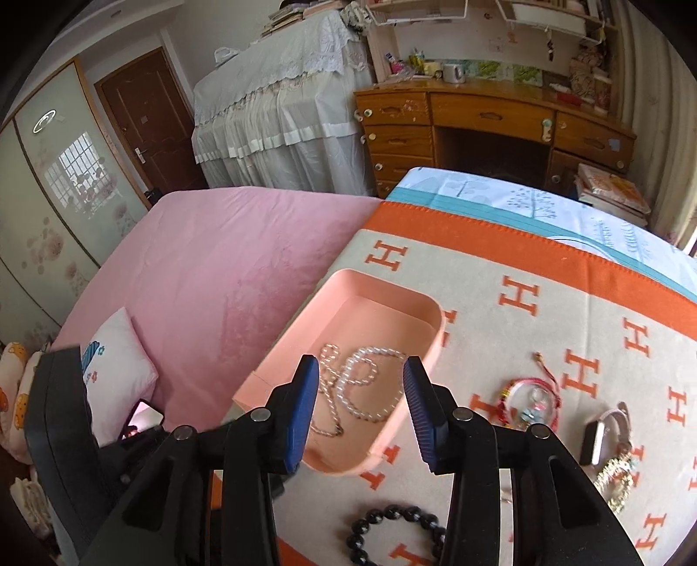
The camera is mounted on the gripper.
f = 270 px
Pixel [162, 290] is how far from the camera, in millimetres? No need to be exact. Write numbers in words.
Seven hundred three millimetres

Looking at this photo, what's the depth of pixel [526, 425], in millimetres? No need to be exact. Write numbers in words.
One hundred eighty-nine millimetres

Report the depth value at pixel [393, 483]. I need it in millimetres. No need to be exact. Write numbers in words.
One hundred ninety millimetres

Could you estimate how far pixel [198, 404] is from the camera, in millimetres? No need to be exact. Write numbers in words.
Four hundred twenty-six millimetres

Say the depth of pixel [548, 309]. I need it in millimetres. No need to be exact. Write numbers in words.
Two hundred fifty millimetres

Range to pixel [194, 421], in millimetres? No need to be exact. Write numbers in words.
Four hundred four millimetres

Tell me the distance from the viewpoint to pixel [176, 208]. I need it in millimetres. No need to be exact. Write numbers in words.
One thousand one hundred thirty millimetres

How distant is pixel [393, 483] from pixel [194, 421], in millimetres? No need to be exact. Write numbers in words.
Four hundred sixteen millimetres

